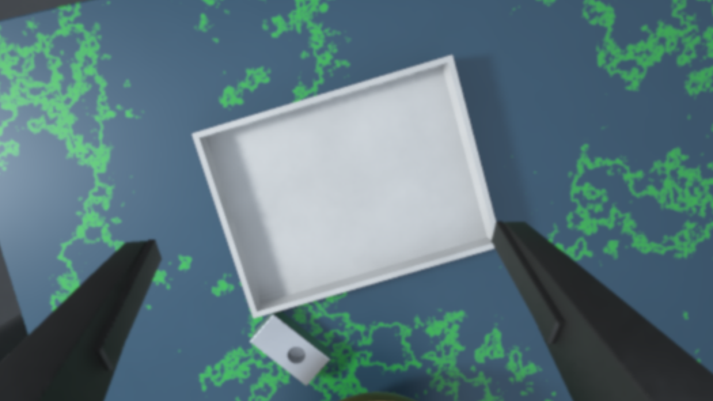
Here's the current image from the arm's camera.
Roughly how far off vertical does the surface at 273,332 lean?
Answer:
90°
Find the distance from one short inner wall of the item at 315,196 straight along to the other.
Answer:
20.7 cm
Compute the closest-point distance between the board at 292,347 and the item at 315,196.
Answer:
0.4 cm
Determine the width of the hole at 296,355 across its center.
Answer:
1.6 cm
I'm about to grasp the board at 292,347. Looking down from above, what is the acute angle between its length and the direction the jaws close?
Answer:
43°
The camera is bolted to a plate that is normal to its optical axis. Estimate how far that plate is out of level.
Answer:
10°
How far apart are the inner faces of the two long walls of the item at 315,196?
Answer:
15.2 cm
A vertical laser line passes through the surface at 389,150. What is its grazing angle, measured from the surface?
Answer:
90°
